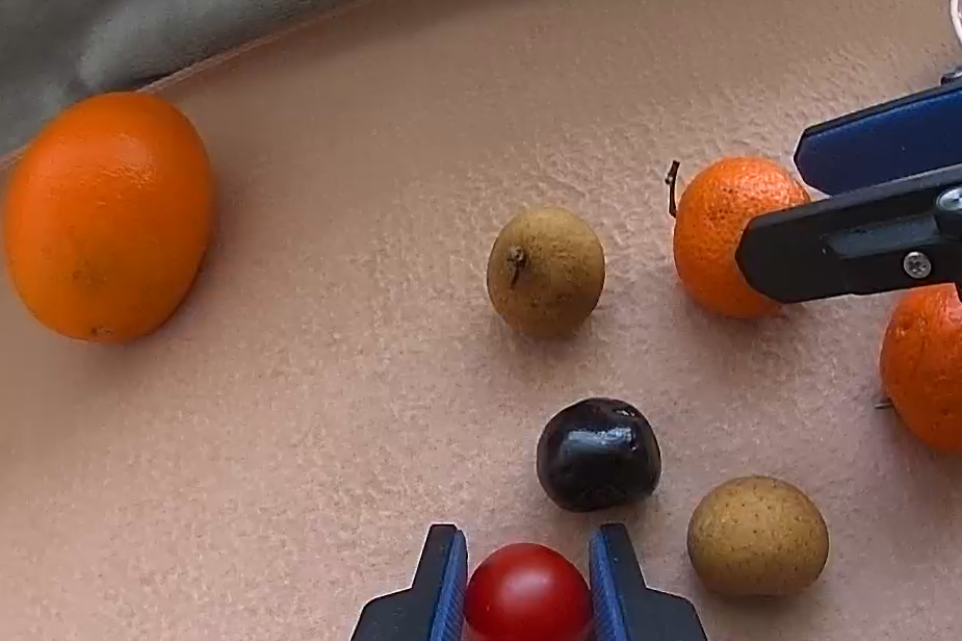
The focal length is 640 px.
(1) Horizontally in the camera view, the space between the large orange at <109, 214> and the dark glossy fruit at <598, 454> lies on which side of the dark glossy fruit at <598, 454>, left or right?
Solution: Left
(2) To centre the peach-coloured cushion at <229, 519> in the next shot, should the wrist yaw left or right?
Solution: Left
(3) If a detector's box slid from the dark glossy fruit at <598, 454> onto the large orange at <109, 214> by mistake, did it slide left or right?
Solution: Left
